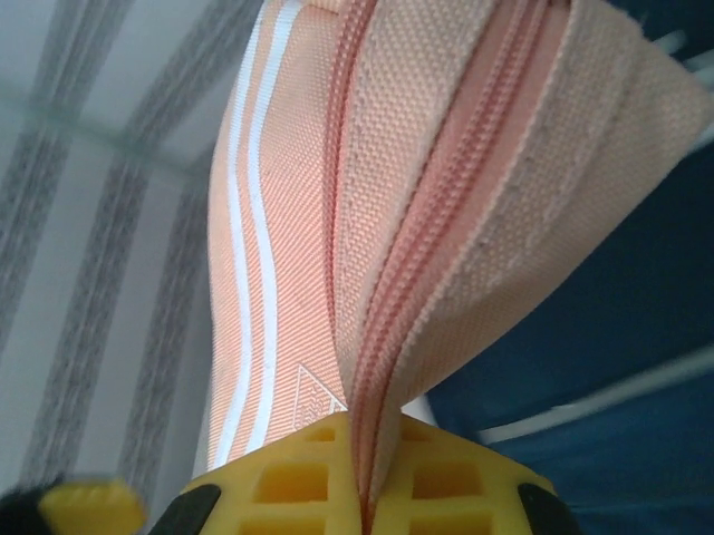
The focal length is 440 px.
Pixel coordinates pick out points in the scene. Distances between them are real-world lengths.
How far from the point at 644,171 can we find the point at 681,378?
7.95 inches

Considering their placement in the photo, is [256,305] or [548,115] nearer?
[548,115]

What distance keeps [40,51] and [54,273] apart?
1.092 ft

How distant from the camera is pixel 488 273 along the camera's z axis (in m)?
0.07

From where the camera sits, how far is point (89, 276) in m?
0.74

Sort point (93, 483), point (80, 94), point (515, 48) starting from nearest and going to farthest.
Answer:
point (515, 48), point (93, 483), point (80, 94)

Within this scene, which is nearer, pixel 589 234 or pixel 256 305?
pixel 589 234

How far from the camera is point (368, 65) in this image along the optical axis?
66 millimetres

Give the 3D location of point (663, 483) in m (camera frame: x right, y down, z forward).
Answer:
(0.152, 0.105, 0.216)

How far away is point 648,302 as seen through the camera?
23.7 centimetres

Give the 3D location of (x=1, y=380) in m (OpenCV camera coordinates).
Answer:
(-0.526, 0.161, 0.643)

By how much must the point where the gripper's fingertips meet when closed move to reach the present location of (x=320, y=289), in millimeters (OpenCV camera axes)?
(-10, -31, 19)

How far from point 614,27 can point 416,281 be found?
4.5 cm

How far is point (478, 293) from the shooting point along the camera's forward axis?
66 millimetres

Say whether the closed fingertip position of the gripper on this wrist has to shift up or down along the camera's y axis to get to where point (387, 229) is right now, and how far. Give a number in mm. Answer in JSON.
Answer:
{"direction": "up", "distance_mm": 42}

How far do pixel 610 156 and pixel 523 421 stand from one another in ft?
0.81

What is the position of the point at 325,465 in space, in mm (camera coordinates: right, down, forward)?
(-5, 31, 70)

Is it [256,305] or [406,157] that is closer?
[406,157]

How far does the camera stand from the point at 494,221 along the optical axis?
0.205 ft

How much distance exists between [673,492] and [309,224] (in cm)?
22.9

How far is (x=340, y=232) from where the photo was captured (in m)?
0.07

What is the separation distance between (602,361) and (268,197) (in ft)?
0.72

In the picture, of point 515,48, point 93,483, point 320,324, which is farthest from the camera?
point 93,483

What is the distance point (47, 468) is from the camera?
2.171 ft

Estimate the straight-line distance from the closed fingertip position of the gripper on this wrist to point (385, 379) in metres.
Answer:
0.03

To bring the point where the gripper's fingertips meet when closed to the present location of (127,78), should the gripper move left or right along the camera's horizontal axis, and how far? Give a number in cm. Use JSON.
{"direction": "left", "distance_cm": 35.2}

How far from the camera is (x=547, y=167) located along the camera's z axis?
0.06 metres
